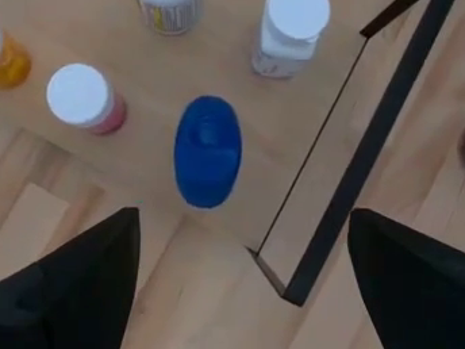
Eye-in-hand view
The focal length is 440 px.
Compared with the jaws, the blue-lidded bottle is off to the left.
The blue-lidded bottle lies ahead of the gripper tips, along the gripper axis, by 145 millimeters.
